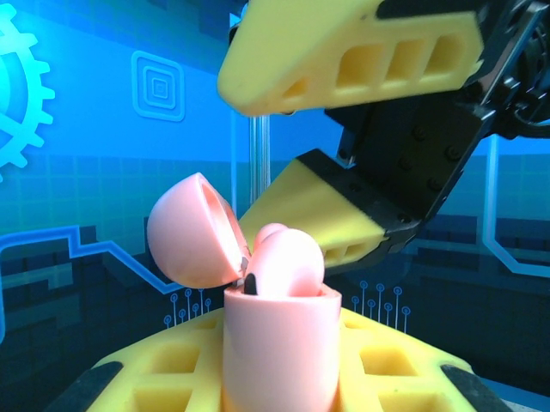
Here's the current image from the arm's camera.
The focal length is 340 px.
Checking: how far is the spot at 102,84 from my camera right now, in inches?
approximately 21.2 in
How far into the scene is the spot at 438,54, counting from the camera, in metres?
approximately 0.084 m
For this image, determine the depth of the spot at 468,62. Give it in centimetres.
approximately 8.3 cm
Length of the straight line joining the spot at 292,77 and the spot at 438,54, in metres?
approximately 0.042 m
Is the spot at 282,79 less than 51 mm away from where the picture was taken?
no
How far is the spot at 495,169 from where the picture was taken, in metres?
approximately 0.581 m
